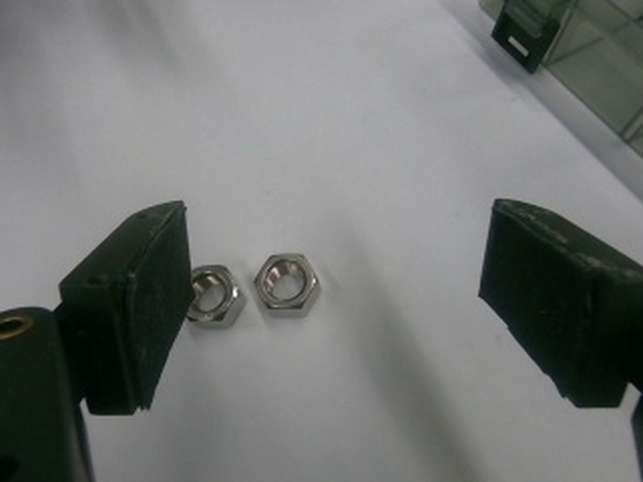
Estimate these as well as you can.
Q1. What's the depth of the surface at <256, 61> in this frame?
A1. about 214 mm

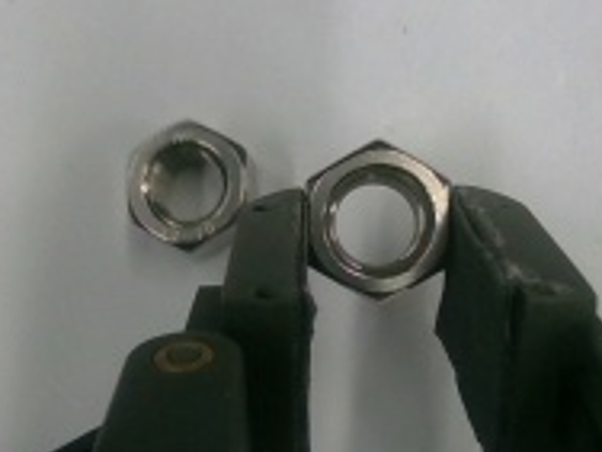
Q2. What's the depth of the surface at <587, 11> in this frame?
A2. about 131 mm

